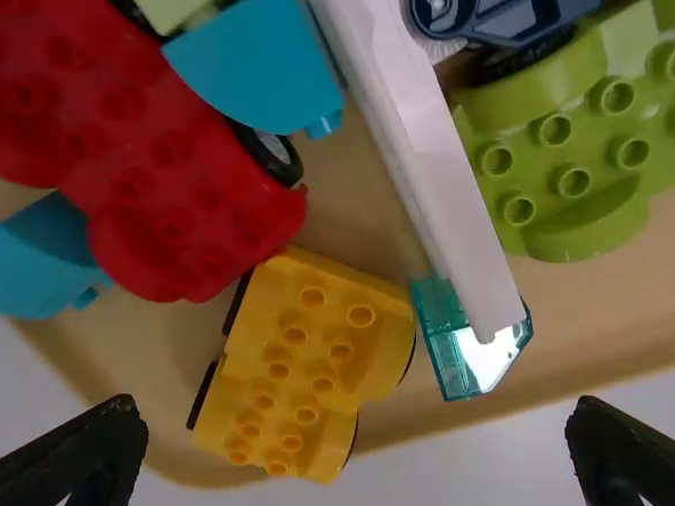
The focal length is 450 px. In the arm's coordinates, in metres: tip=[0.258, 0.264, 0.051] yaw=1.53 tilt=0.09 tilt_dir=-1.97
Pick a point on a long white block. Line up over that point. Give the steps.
Long white block: pixel (432, 176)
Where the gripper would land: (366, 287)
Error right in the image: about 0.017 m
Error up in the image: about 0.044 m
Image right, in the arm's axes = (cos(yaw), sin(yaw)) = (cos(1.53), sin(1.53)) = (0.041, 0.999)
Image up, in the arm's axes = (-sin(yaw), cos(yaw)) = (-0.999, 0.041)
Move = error right * image right + error up * image up = 0.017 * (0.041, 0.999) + 0.044 * (-0.999, 0.041) = (-0.043, 0.019) m
Target = tip + move = (0.258, 0.264) + (-0.043, 0.019) = (0.215, 0.283) m
Length of the move = sqrt((-0.043)^2 + 0.019^2) = 0.047 m
Already lined up (within 0.02 m)? 0.047 >= 0.02, so no
